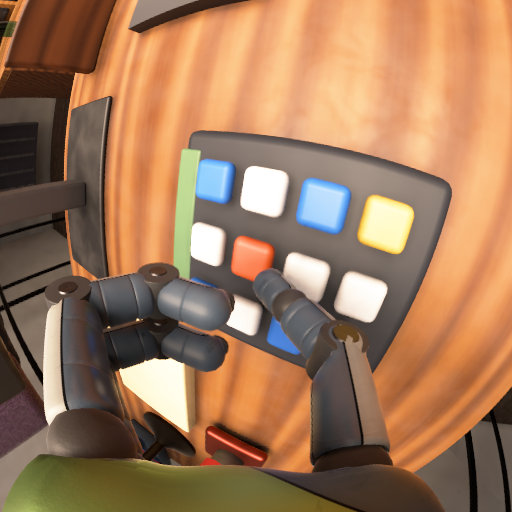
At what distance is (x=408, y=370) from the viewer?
6.15 inches

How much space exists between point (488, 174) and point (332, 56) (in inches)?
5.07

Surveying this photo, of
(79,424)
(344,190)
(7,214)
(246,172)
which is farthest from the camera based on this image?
(7,214)

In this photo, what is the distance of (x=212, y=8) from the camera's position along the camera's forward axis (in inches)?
5.30

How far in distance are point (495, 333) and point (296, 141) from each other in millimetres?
207

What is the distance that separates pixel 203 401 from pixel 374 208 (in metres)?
0.32

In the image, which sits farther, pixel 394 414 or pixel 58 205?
pixel 58 205

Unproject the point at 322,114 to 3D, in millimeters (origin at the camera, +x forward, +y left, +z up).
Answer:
(136, -44, 93)

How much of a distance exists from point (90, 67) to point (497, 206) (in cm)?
46.3

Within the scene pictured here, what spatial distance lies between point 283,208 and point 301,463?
35.0cm

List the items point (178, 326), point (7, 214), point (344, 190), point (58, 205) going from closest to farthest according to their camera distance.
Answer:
point (178, 326) → point (344, 190) → point (7, 214) → point (58, 205)

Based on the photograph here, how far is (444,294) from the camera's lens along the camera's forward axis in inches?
5.17

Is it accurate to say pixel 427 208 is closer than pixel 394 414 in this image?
Yes

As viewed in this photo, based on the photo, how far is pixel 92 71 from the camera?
0.21 metres

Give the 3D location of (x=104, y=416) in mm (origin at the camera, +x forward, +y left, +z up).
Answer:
(32, 28, -30)

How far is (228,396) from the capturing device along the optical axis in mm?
263

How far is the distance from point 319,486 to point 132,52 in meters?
0.35

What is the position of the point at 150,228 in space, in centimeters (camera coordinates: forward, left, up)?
(23.5, 11.0, 2.9)

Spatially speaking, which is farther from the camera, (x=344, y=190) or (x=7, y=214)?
(x=7, y=214)

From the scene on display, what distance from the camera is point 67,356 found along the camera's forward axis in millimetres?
39

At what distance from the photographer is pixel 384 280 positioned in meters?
0.13

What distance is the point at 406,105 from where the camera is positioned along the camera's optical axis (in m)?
0.11

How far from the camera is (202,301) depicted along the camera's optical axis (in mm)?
76
